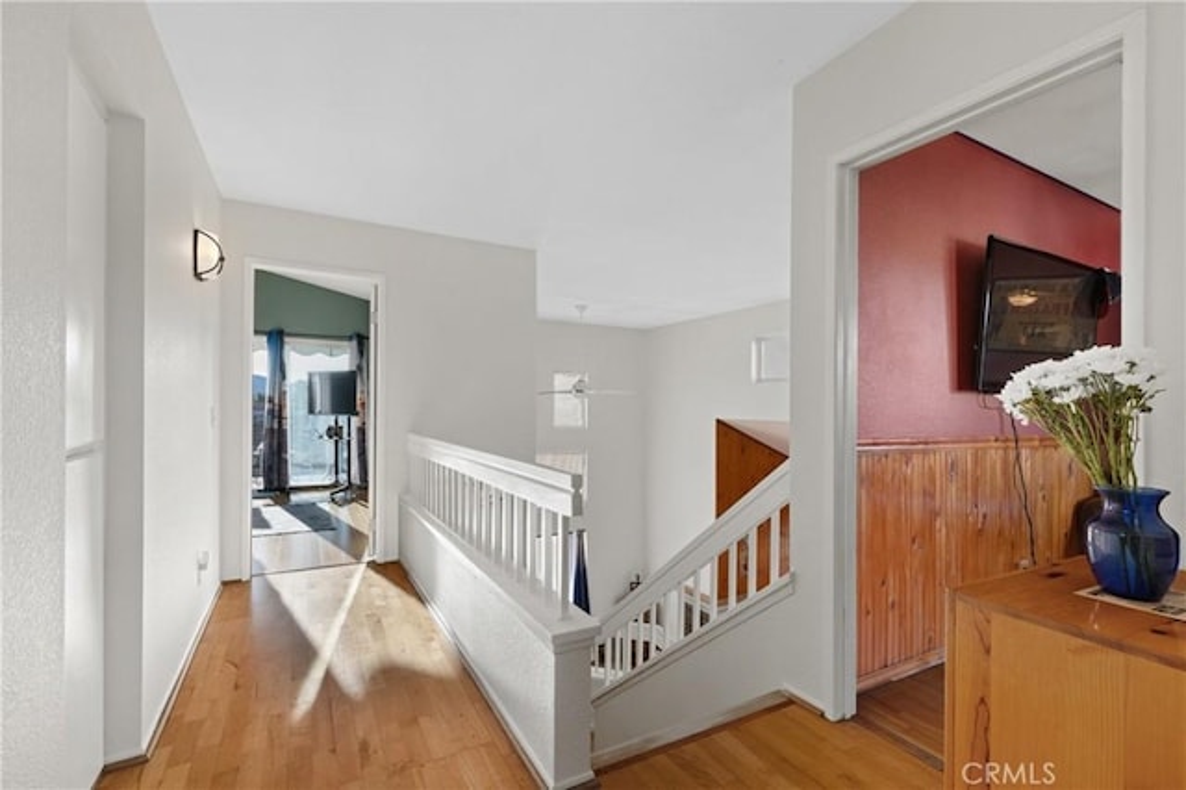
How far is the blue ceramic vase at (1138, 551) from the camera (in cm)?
91.0
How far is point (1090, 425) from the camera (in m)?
0.95
